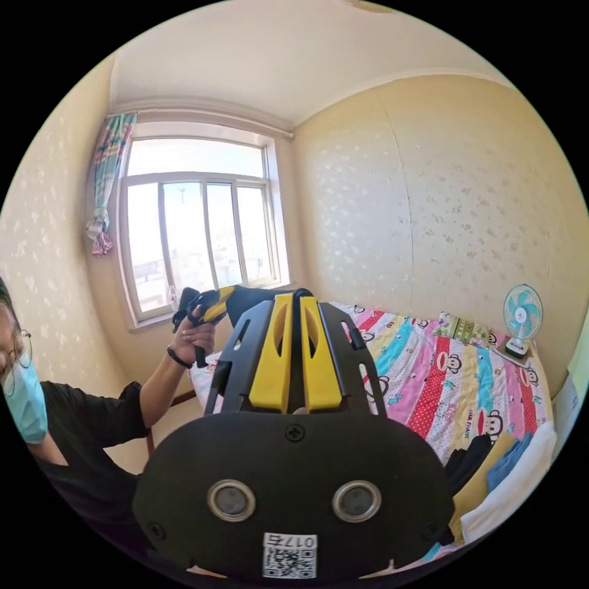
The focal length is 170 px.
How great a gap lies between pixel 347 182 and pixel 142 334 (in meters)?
2.653

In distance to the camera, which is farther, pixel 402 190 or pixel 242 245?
pixel 242 245

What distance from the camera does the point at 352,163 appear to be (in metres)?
1.469

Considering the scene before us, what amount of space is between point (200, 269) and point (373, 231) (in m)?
1.919

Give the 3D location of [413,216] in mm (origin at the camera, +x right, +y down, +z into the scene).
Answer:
(1098, -782, 1256)

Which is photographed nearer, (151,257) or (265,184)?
(151,257)

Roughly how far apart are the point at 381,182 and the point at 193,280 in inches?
87.87

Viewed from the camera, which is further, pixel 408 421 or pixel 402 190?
pixel 402 190

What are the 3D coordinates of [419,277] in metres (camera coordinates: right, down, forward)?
(1.204, -0.224, 1.387)

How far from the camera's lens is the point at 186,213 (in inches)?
60.26

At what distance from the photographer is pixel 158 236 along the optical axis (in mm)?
1380

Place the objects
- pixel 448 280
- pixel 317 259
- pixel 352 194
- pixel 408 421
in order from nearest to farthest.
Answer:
pixel 408 421 → pixel 448 280 → pixel 352 194 → pixel 317 259

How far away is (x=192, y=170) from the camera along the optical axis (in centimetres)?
144.3

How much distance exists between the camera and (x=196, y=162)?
1.442m

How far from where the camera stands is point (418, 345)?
1.110m

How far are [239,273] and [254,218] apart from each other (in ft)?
2.507

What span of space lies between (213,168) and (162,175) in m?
0.624

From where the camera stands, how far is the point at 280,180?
195.0 centimetres

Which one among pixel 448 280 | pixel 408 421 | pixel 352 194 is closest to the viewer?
pixel 408 421

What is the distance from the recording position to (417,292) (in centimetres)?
143.9

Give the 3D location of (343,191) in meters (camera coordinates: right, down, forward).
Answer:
(0.555, -1.249, 1.685)

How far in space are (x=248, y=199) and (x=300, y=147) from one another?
1049 millimetres

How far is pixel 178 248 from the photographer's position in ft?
5.066
